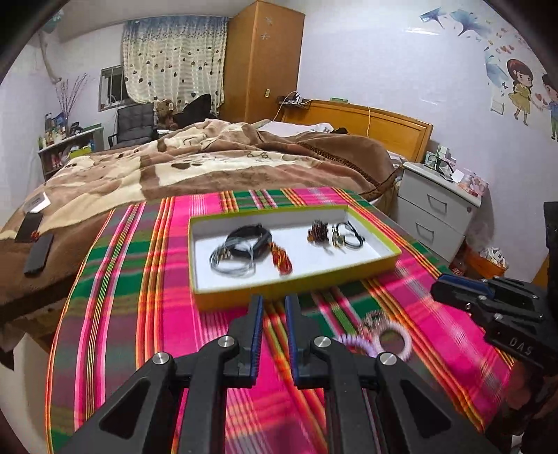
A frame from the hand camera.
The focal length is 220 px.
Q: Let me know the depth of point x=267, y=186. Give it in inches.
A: That's 27.2 inches.
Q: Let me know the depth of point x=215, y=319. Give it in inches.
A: That's 8.0 inches.
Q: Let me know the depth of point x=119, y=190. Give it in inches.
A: That's 21.5 inches.
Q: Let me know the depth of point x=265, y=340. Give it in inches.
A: That's 7.5 inches.
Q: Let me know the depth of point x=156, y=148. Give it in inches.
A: That's 38.8 inches.
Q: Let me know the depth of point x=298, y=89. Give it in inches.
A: That's 70.7 inches.
